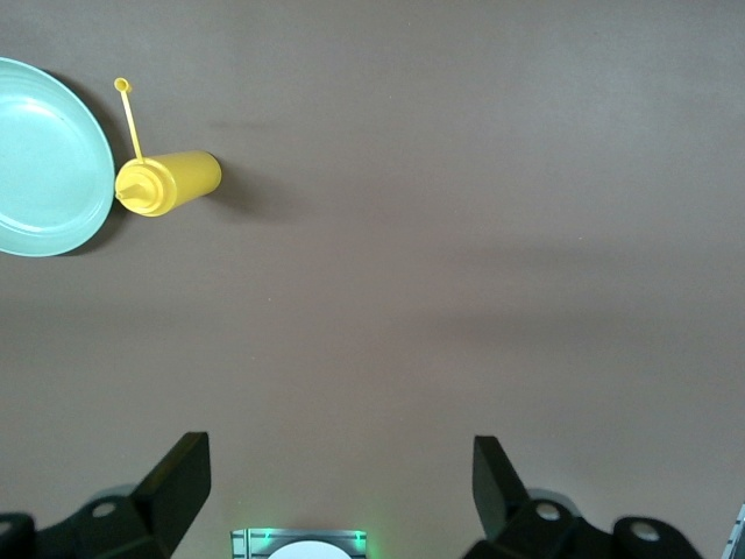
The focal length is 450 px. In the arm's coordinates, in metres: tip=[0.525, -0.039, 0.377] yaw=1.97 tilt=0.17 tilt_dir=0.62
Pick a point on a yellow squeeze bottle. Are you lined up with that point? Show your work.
Yellow squeeze bottle: at (154, 185)
Spot straight below the gripper: (350, 242)
Error right in the image ~ -0.151 m
Error up in the image ~ 0.079 m
Image right, in the arm's axes = (cos(yaw), sin(yaw)) = (cos(1.97), sin(1.97)) = (-0.389, 0.921)
Image up, in the arm's axes = (-sin(yaw), cos(yaw)) = (-0.921, -0.389)
Move = error right * image right + error up * image up = -0.151 * (-0.389, 0.921) + 0.079 * (-0.921, -0.389) = (-0.014, -0.170) m
Target = tip + move = (0.525, -0.039) + (-0.014, -0.170) = (0.511, -0.209) m
Distance to move = sqrt((-0.014)**2 + (-0.170)**2) = 0.171 m
Lined up (within 0.02 m)? 0.171 >= 0.02, so no
